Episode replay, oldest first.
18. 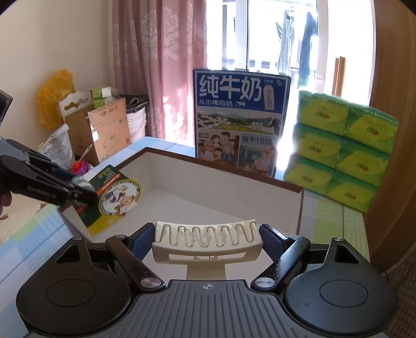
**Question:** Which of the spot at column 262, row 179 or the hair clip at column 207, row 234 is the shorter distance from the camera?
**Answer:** The hair clip at column 207, row 234

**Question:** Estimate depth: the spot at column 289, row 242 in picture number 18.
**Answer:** Roughly 0.091 m

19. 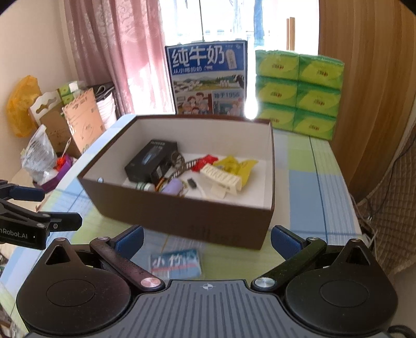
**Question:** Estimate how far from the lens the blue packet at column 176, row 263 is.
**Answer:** Roughly 0.270 m

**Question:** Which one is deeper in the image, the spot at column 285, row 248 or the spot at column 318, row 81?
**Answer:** The spot at column 318, row 81

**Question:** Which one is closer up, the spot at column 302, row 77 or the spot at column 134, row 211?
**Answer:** The spot at column 134, row 211

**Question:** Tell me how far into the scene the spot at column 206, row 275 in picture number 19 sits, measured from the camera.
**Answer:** Roughly 0.279 m

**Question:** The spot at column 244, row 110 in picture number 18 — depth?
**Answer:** Roughly 0.423 m

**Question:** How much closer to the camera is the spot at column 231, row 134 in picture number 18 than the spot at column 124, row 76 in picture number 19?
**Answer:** 0.839 m

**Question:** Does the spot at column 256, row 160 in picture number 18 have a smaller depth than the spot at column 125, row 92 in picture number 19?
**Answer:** Yes

